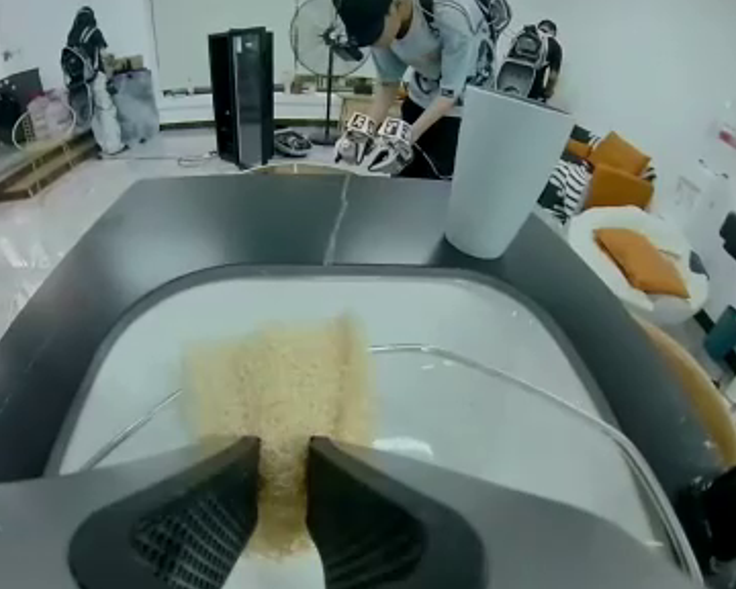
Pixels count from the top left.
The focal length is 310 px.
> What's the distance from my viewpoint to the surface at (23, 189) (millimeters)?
1519 millimeters.
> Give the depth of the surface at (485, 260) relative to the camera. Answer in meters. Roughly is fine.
0.26 meters.
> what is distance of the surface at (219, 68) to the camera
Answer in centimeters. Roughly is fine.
189 centimeters.
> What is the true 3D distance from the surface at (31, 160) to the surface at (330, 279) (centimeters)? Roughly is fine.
365 centimeters.
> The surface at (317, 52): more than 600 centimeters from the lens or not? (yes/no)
No.
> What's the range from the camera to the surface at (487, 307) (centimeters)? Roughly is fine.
23 centimeters.
